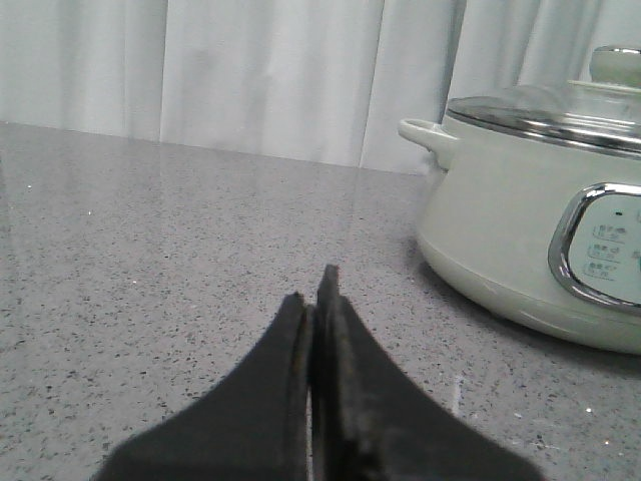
The range from the camera to pixel (45, 446) is 20.3 centimetres.
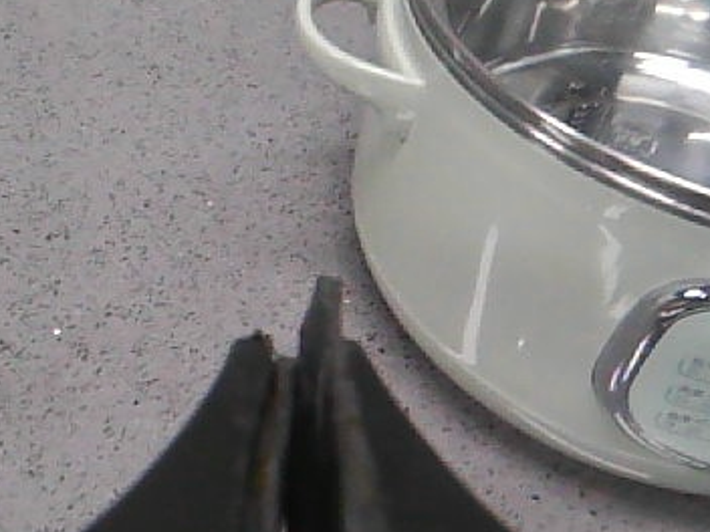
The range from the camera to pixel (505, 248) is 30.1 centimetres.
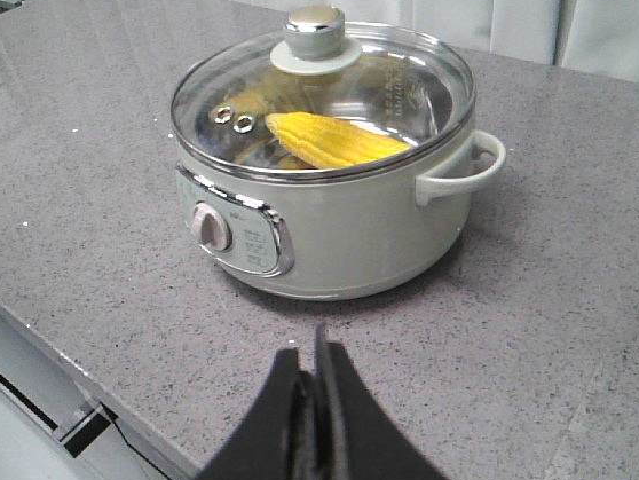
The range from the camera to pixel (294, 158) is 49.5 centimetres.
